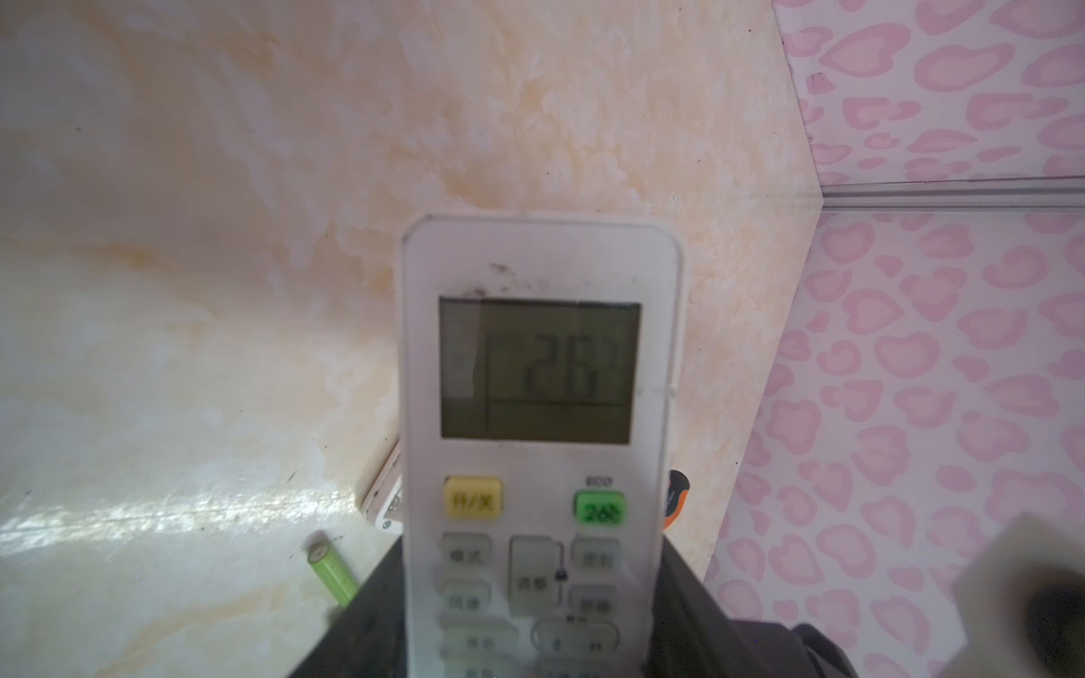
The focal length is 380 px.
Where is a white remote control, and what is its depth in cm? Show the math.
Pixel: (536, 412)
Edges: (402, 446), (668, 446)
Apparent size = 668 - 402 = 266 px
Physical size: about 5.2 cm
Distance = focal length * physical size / apparent size = 380 * 5.2 / 266 = 7.4 cm
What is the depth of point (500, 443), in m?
0.074
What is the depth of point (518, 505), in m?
0.076
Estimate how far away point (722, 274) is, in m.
0.420
